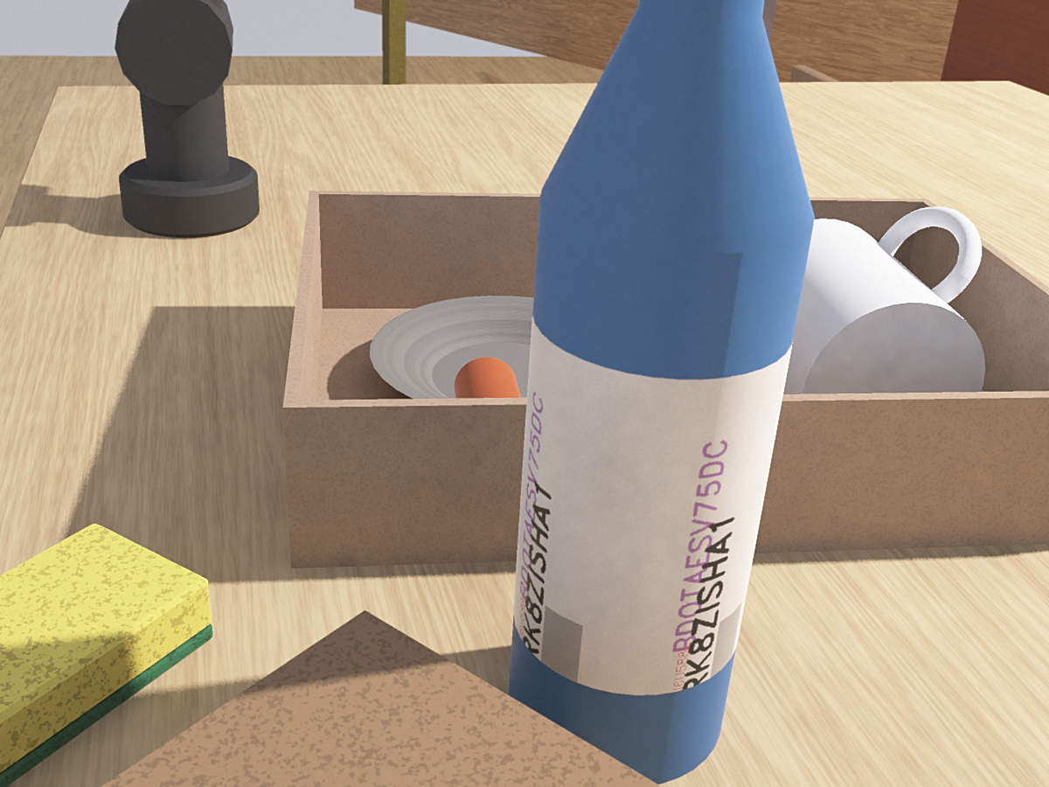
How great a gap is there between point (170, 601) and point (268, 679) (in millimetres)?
103

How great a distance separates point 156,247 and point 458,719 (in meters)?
0.55

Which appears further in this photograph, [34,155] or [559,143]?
[559,143]

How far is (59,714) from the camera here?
36.4 cm

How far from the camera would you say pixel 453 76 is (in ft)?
14.84

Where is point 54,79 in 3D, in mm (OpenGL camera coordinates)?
(-1717, 1148, -4127)

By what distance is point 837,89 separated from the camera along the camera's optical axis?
4.325ft

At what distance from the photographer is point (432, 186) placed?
914mm

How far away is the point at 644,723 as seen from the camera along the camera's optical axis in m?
0.36

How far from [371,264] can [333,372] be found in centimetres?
9.1

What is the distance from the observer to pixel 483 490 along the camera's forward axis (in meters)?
0.46

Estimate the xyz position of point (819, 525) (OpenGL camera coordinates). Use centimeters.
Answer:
(12.7, -5.7, -48.6)

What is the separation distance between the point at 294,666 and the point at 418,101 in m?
0.92

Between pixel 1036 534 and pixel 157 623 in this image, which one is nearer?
pixel 157 623

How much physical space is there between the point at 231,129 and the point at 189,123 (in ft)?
0.90

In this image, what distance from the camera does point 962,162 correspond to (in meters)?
1.07

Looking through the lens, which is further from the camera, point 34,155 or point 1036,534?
point 34,155

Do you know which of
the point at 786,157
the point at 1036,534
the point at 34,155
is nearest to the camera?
the point at 786,157

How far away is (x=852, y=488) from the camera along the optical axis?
0.48m

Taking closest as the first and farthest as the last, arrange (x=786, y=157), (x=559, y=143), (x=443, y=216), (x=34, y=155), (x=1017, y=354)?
1. (x=786, y=157)
2. (x=1017, y=354)
3. (x=443, y=216)
4. (x=34, y=155)
5. (x=559, y=143)

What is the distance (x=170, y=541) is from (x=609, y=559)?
0.23 metres

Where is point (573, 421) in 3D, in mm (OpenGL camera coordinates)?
(14, -8, -316)

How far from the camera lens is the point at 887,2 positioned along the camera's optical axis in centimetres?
385.2
